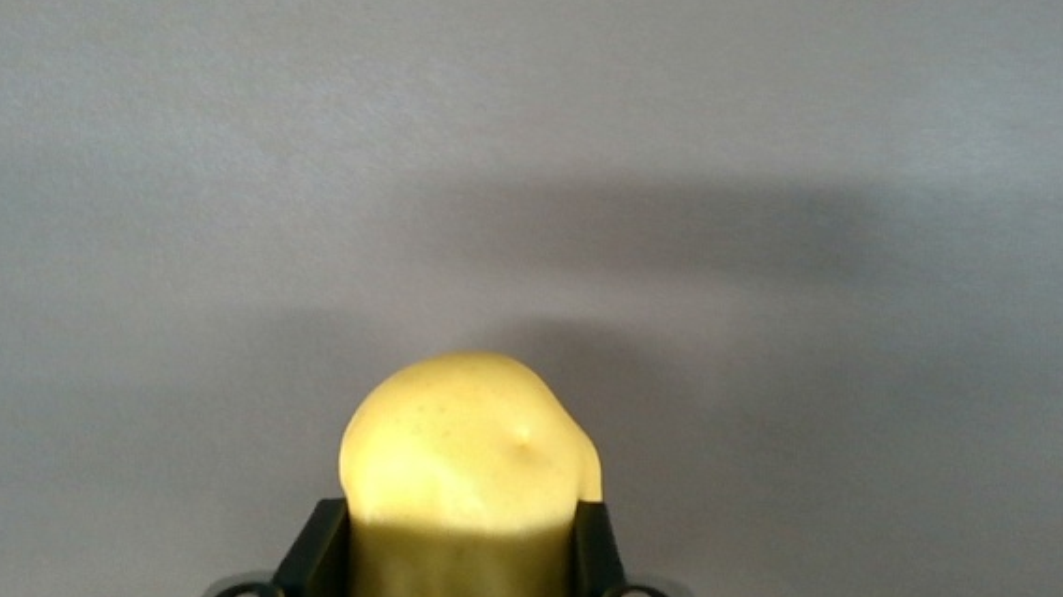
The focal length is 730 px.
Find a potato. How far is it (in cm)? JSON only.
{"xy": [466, 465], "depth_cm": 13.6}
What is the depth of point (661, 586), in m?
0.230
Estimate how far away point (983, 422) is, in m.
0.220
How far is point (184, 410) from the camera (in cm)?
22.5
